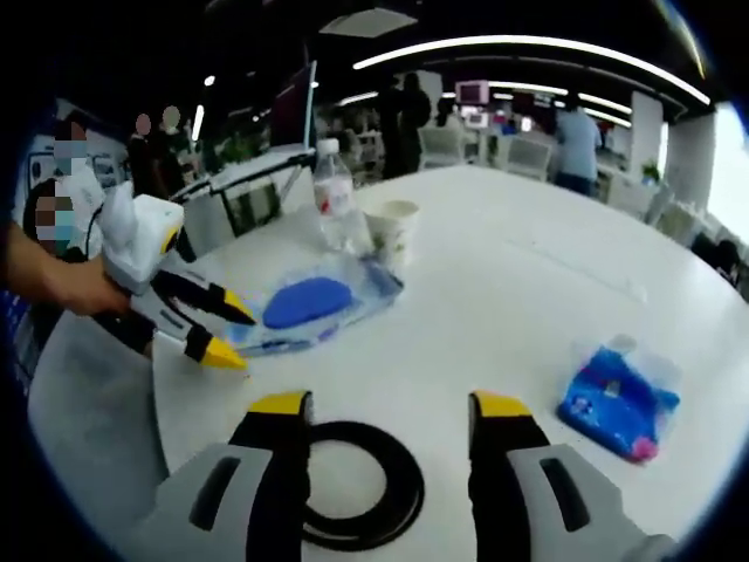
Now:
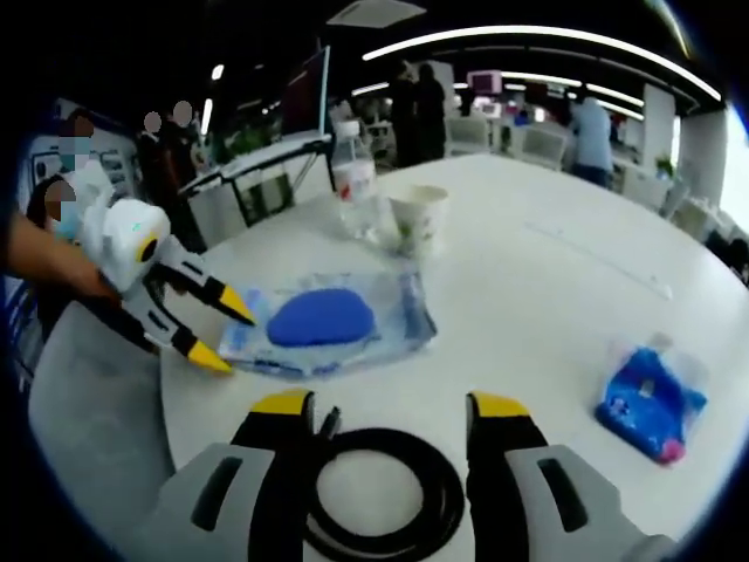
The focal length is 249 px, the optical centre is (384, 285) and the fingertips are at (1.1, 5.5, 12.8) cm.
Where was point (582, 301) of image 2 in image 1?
[550, 307]
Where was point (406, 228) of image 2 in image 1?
[379, 241]
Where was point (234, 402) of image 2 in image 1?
[225, 400]
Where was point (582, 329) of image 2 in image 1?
[547, 333]
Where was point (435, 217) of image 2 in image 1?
[408, 229]
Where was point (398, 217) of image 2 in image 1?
[372, 230]
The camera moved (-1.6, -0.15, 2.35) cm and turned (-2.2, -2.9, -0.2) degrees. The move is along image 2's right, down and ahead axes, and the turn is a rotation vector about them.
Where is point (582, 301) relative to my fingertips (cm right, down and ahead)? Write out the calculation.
In image 1: (550, 307)
Lens distortion: too large to triangulate
Depth by eye ≈ 22.2 cm
Right of the camera ≈ 23.1 cm
Down from the camera ≈ 1.9 cm
Offset = (right, down, depth) - fingertips = (23.1, 1.9, 22.2) - (1.1, 5.5, 12.8) = (22.0, -3.6, 9.4) cm
Between the fingers? no
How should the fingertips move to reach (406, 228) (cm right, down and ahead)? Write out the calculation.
In image 1: (379, 241)
Lens distortion: too large to triangulate
Depth by eye ≈ 29.0 cm
Right of the camera = (x - centre x) · depth / focal length = (406 - 384) · 29.0 / 249 = 2.6 cm
Down from the camera = (y - centre y) · depth / focal length = (228 - 285) · 29.0 / 249 = -6.6 cm
Offset = (right, down, depth) - fingertips = (2.6, -6.6, 29.0) - (1.1, 5.5, 12.8) = (1.5, -12.1, 16.2) cm
Between the fingers? no
